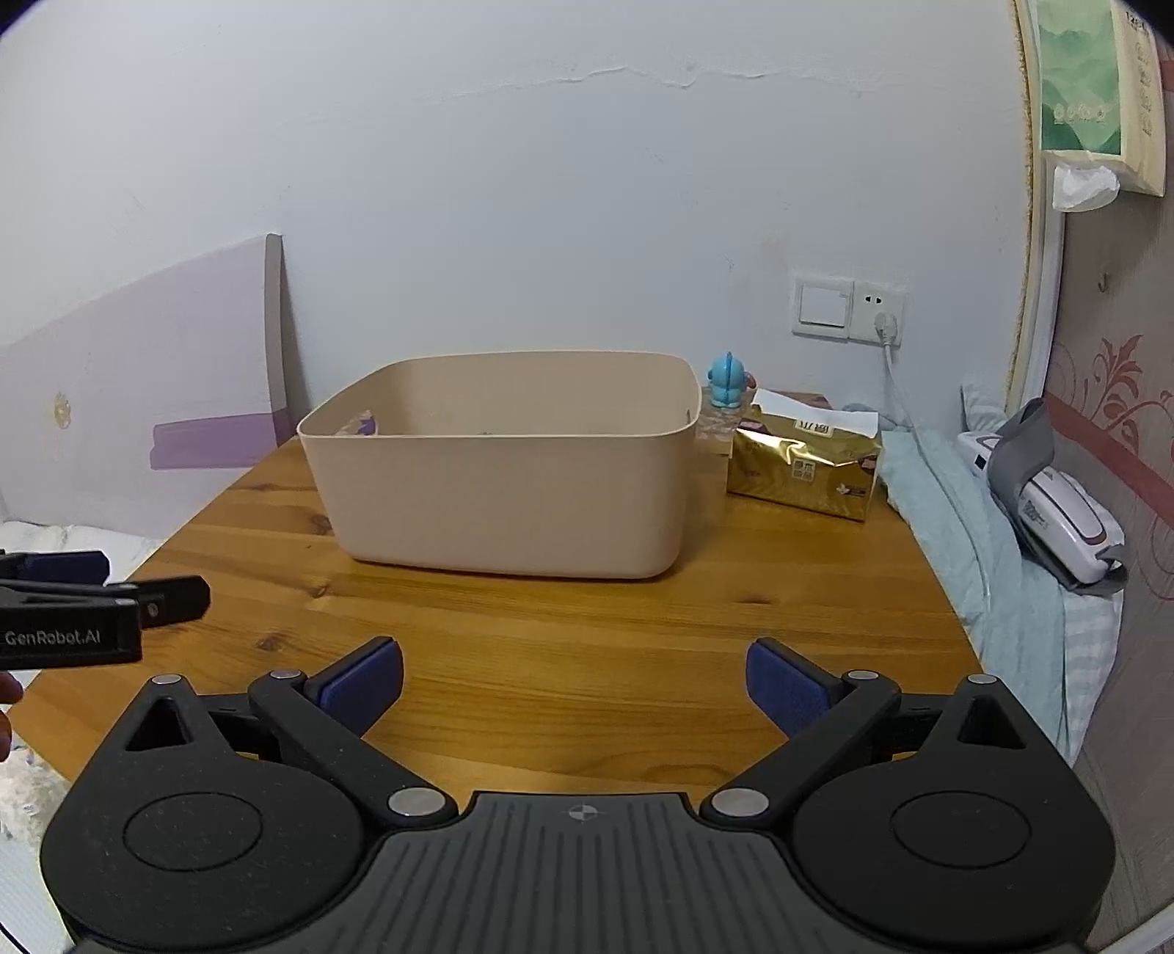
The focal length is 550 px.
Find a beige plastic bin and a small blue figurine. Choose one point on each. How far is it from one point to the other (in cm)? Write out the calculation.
Beige plastic bin: at (515, 461), depth ≈ 33.4 cm
Small blue figurine: at (727, 376), depth ≈ 66.8 cm
Difference in the image plane ≈ 26.9 cm
Depth difference = 66.8 - 33.4 = 33.4 cm
Straight-line distance = sqrt(difference in the image plane^2 + depth difference^2) = sqrt(26.9^2 + 33.4^2) = 42.9 cm
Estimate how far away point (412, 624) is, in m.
0.36
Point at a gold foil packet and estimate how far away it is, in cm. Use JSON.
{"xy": [805, 465], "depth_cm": 44.1}
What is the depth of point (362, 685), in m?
0.10
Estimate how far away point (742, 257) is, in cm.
66.9
